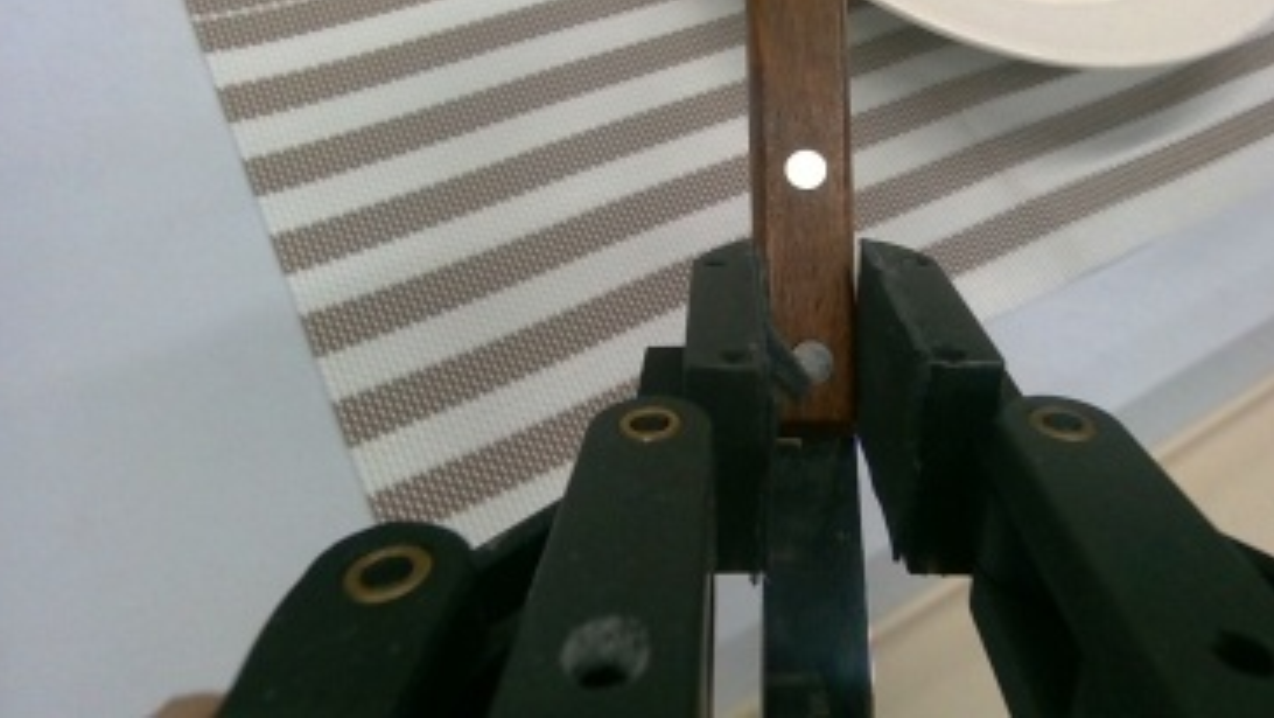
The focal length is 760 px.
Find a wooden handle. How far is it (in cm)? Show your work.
Location: (817, 292)
Opposite edges: (750, 157), (848, 154)
Apparent size = √((848 − 750)² + (157 − 154)²) = 98 px
Physical size ≈ 1.3 cm
Distance = focal length × physical size / apparent size = 760 × 1.3 / 98 = 10.1 cm
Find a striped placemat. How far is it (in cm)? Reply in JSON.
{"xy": [470, 33], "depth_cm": 21.2}
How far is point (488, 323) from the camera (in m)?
0.182
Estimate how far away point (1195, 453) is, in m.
0.196
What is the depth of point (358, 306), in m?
0.178
